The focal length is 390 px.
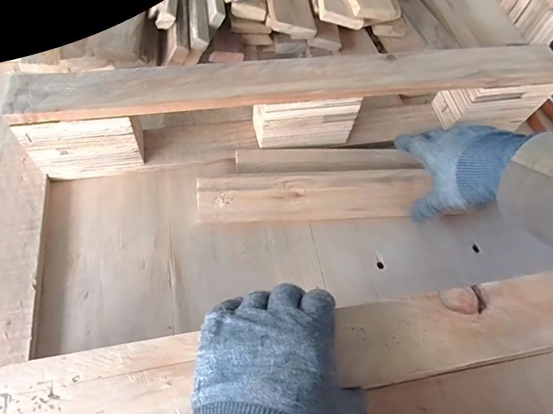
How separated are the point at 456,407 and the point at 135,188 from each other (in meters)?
0.429

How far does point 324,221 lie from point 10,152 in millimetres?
407

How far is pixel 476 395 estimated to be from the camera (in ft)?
1.281

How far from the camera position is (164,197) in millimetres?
482

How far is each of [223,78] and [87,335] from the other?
1.017 ft

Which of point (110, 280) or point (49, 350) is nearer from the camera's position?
point (49, 350)

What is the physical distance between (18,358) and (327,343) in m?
0.306

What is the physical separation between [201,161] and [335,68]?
0.201 m

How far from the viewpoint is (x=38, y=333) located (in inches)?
14.99

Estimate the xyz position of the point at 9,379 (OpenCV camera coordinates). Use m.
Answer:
(-0.188, 0.121, 0.266)

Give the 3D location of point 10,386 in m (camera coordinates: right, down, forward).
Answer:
(-0.185, 0.125, 0.264)

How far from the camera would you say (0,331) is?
0.373 m

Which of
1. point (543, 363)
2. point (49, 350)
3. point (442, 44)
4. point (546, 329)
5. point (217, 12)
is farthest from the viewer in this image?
point (442, 44)

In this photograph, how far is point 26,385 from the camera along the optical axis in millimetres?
265

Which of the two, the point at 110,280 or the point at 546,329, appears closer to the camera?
the point at 546,329

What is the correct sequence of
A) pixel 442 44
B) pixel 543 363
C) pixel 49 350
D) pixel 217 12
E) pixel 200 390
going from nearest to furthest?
pixel 200 390 < pixel 49 350 < pixel 543 363 < pixel 217 12 < pixel 442 44

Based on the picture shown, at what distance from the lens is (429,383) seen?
1.280ft

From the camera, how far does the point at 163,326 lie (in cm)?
40.3

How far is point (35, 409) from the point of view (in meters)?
0.258

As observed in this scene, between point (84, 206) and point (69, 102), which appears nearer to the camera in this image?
point (69, 102)

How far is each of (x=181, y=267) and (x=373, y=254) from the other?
0.229 m

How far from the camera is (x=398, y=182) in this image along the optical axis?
48.6 cm

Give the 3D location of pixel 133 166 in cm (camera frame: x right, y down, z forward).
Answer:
(-18.2, -5.1, 48.4)
